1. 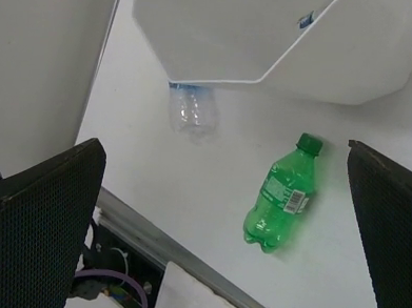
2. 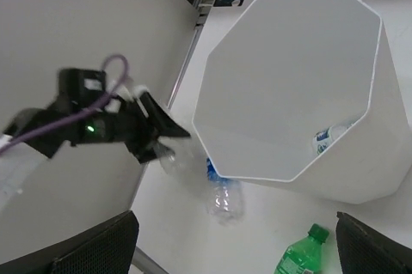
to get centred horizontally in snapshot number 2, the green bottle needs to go left.
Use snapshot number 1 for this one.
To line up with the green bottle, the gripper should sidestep right.
